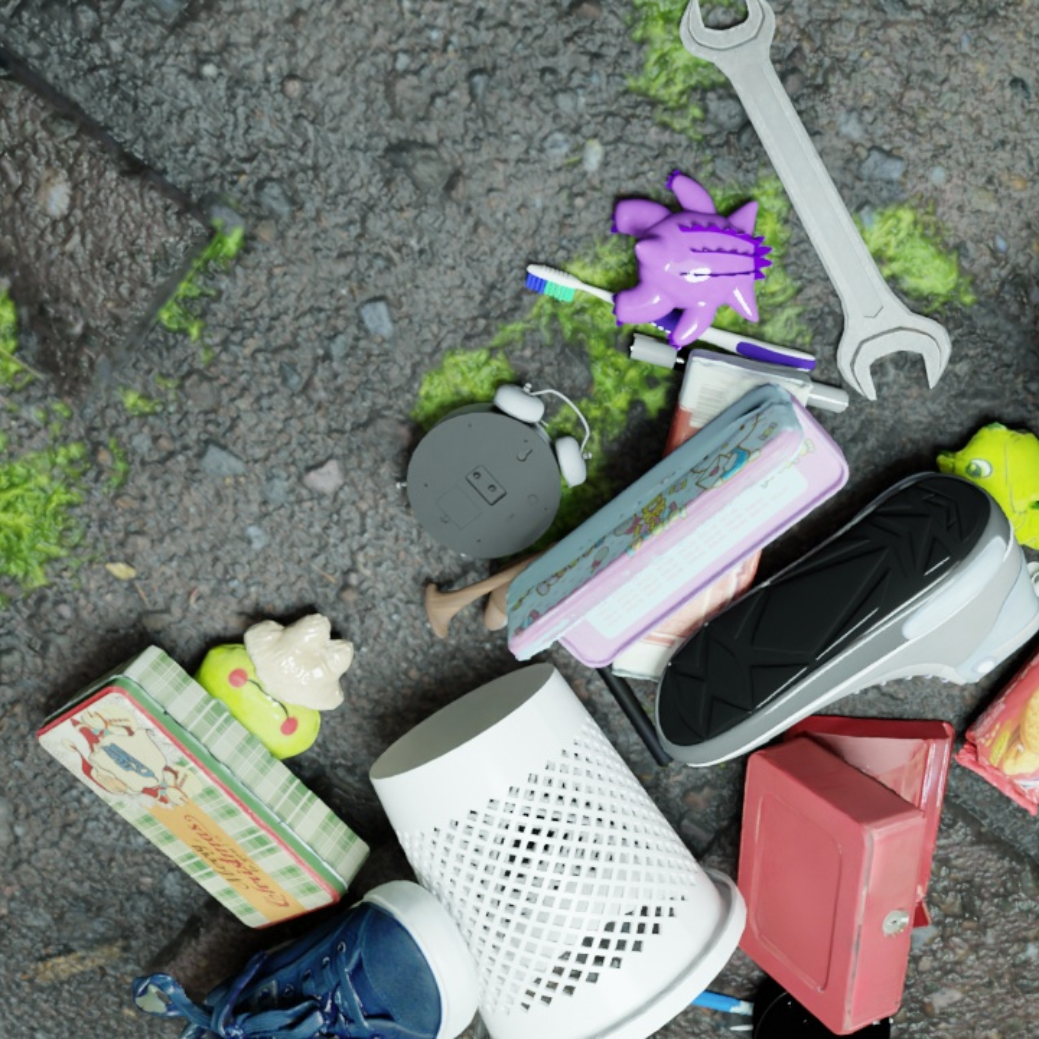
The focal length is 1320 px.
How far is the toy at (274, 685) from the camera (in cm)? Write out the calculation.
Edges: (211, 648), (311, 746)
Real span ~ 9.2 cm
Span in pixels = sqrt((311 - 211)**2 + (746 - 648)**2) = 140 px
Depth = focal length * real span / span in pixels = 1320 * 9.2 / 140 = 86.7 cm
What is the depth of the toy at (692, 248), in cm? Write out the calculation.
Edges: (681, 172), (681, 347)
Real span ~ 10.4 cm
Span in pixels = 347 - 172 = 175 px
Depth = focal length * real span / span in pixels = 1320 * 10.4 / 175 = 78.4 cm
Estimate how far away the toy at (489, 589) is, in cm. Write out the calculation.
Edges: (424, 588), (538, 557)
Real span ~ 7.6 cm
Span in pixels = sqrt((538 - 424)**2 + (588 - 557)**2) = 118 px
Depth = focal length * real span / span in pixels = 1320 * 7.6 / 118 = 85.0 cm
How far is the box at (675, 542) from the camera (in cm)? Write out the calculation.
Edges: (513, 657), (819, 423)
Real span ~ 22.4 cm
Span in pixels = sqrt((819 - 513)**2 + (657 - 423)**2) = 385 px
Depth = focal length * real span / span in pixels = 1320 * 22.4 / 385 = 76.8 cm
